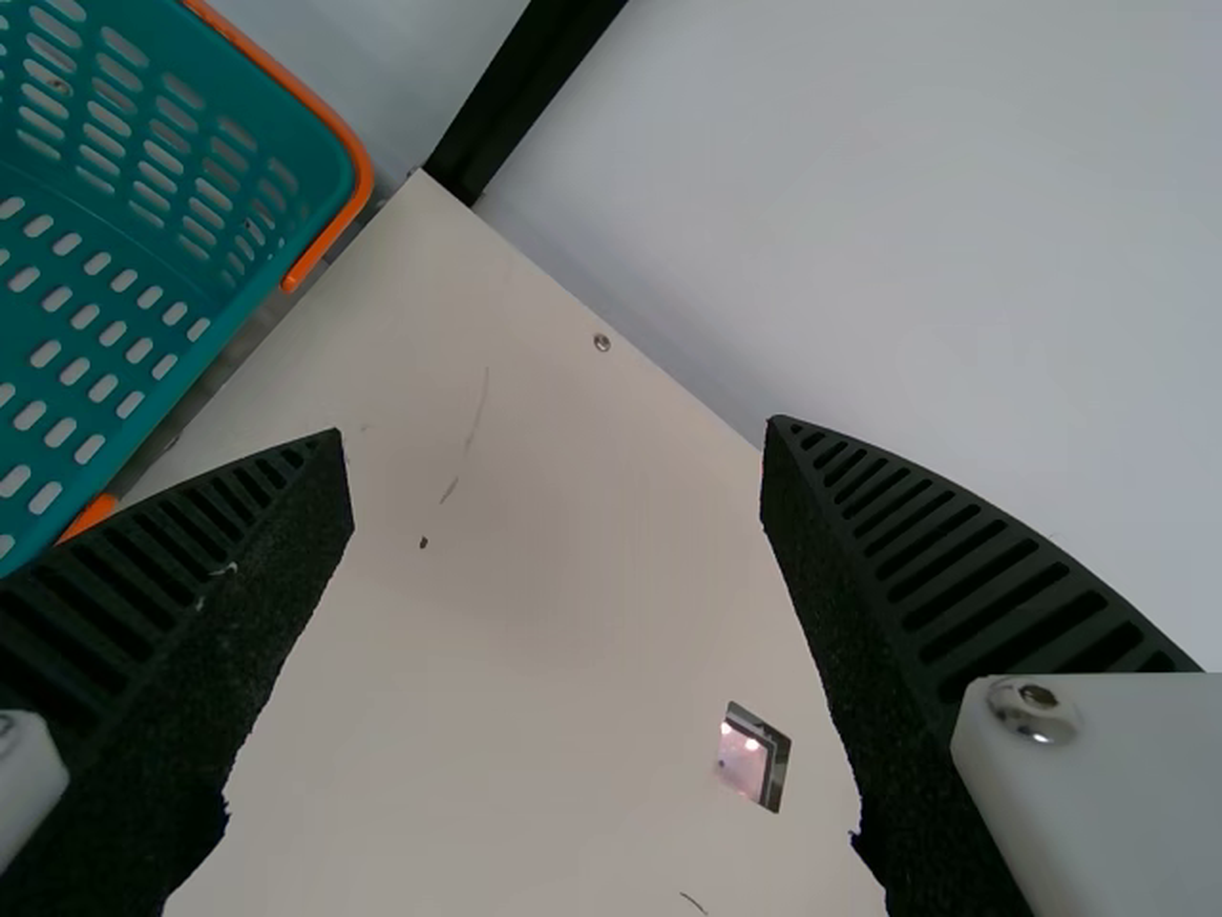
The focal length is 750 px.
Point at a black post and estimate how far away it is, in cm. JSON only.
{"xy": [526, 88], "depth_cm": 44.8}
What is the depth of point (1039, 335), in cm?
50.9
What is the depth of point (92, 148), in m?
0.451
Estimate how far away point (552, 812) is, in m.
0.401
